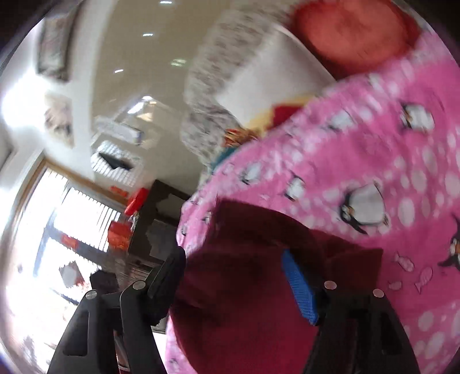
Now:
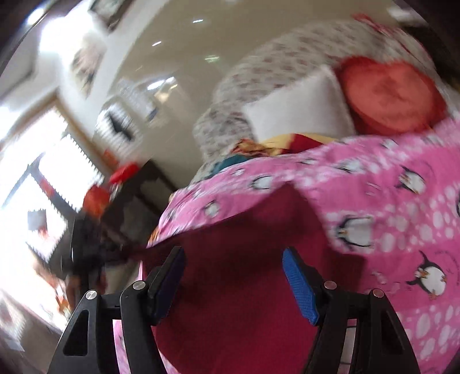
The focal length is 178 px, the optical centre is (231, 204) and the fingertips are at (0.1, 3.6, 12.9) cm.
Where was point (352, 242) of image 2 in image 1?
[361, 222]
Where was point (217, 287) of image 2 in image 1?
[229, 299]
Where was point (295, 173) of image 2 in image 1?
[281, 151]
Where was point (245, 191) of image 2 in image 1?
[239, 188]
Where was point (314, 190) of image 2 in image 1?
[306, 165]
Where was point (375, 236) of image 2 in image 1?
[388, 207]
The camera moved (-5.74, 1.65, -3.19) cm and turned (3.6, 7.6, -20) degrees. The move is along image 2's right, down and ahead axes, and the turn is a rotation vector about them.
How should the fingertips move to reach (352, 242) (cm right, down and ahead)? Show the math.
Same point in image 1: (361, 222)
Lens distortion: too large to triangulate
Estimated depth ≈ 17.4 cm
Right of the camera ≈ 14.5 cm
Down from the camera ≈ 4.6 cm
From the fingertips = (right, down, depth) - fingertips = (14.5, 4.6, 17.4) - (0.1, 3.6, 12.9) = (14.4, 1.0, 4.5) cm
Between the fingers? no
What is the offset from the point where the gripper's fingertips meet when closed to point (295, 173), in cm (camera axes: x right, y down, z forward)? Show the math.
Same point in image 1: (281, 151)
Lens distortion: small
Corrected for the turn = (281, 151) rotated by (-3.6, -7.6, 20) degrees = (269, 180)
Disparity in x = 269 - 295 = -26 px
Pixels from centre = 269 - 231 = 38 px
Depth = (focal length * move right - pixels from centre * move ahead) / disparity = (178 * (-5.74) - 38 * (-3.19)) / (-26) = (-1021.72 - (-121.22)) / (-26) = -900.5 / (-26) = 34.6 cm
Right of the camera ≈ 13.2 cm
Down from the camera ≈ -6.2 cm
From the fingertips = (right, down, depth) - fingertips = (13.2, -6.2, 34.6) - (0.1, 3.6, 12.9) = (13.1, -9.8, 21.7) cm
Between the fingers? no
